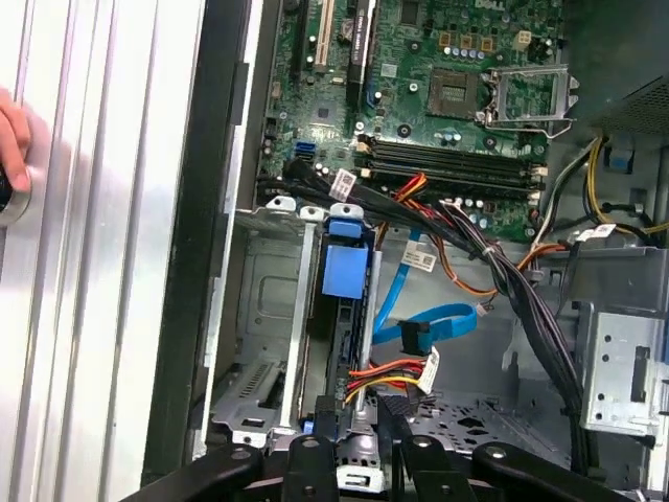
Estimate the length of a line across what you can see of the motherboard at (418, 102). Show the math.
Physical size ≈ 23.4 cm
Endpoints: (272, 81), (546, 122)
Size in pixels = √((546 − 272)² + (122 − 81)²) = 277 px
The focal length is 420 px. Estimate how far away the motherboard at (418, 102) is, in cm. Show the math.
Depth = focal length × physical size / size in pixels = 420 × 23.4 / 277 = 35.5 cm
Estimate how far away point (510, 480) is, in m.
0.103
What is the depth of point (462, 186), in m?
0.340
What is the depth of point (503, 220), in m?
0.361
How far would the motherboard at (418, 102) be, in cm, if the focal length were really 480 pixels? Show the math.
Depth = focal length × physical size / size in pixels = 480 × 23.4 / 277 = 40.5 cm
